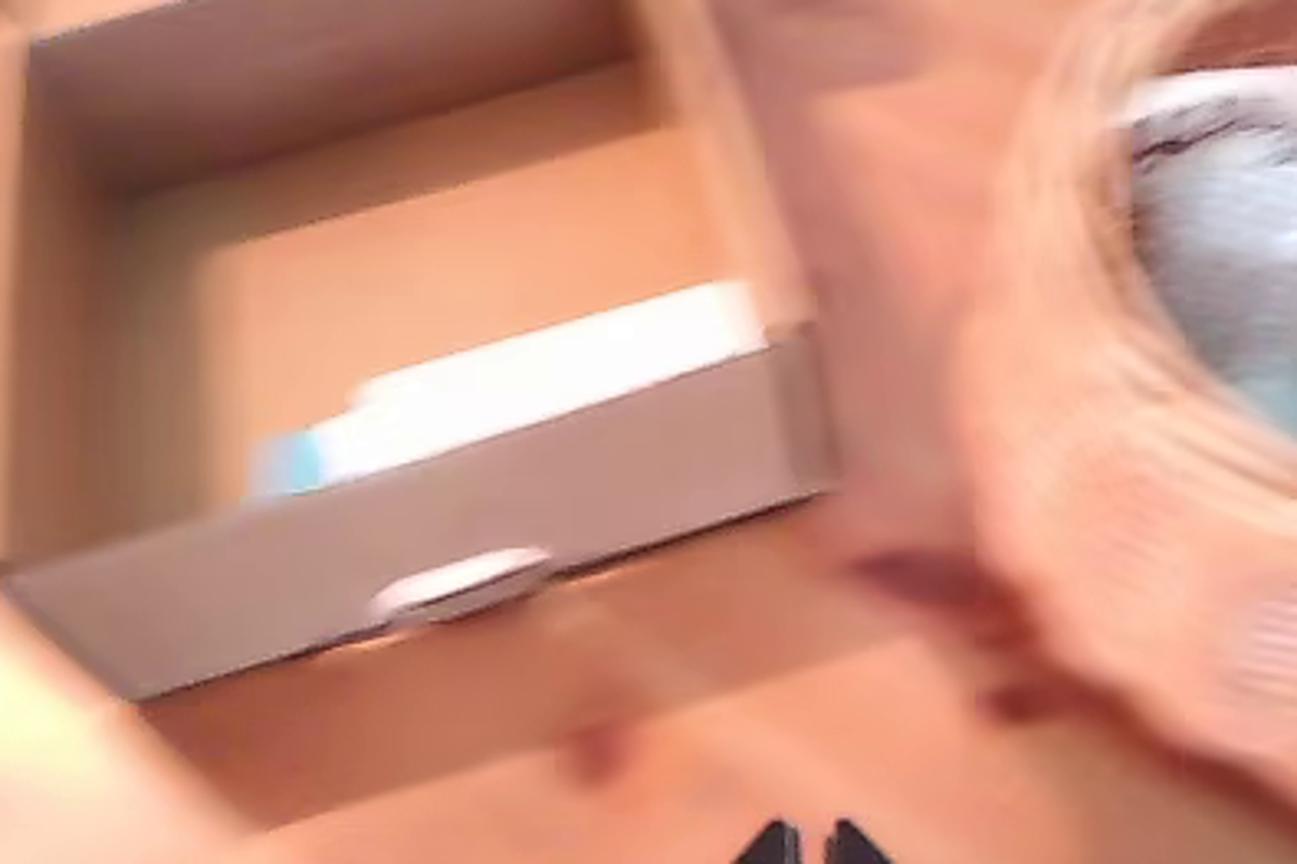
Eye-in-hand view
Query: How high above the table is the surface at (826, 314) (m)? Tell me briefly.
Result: Its height is 0.000 metres.
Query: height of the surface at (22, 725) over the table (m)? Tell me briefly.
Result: It's 0.000 metres up.
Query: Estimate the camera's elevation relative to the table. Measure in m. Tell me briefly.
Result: The camera is at 0.333 metres.
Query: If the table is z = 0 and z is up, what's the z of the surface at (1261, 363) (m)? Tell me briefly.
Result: It's 0.078 metres up.
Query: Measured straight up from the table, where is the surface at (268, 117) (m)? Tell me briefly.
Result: It's 0.015 metres up.
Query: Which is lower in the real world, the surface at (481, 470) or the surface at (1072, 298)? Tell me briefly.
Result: The surface at (481, 470) is lower.
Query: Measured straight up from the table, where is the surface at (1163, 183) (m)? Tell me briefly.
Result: Its height is 0.110 metres.
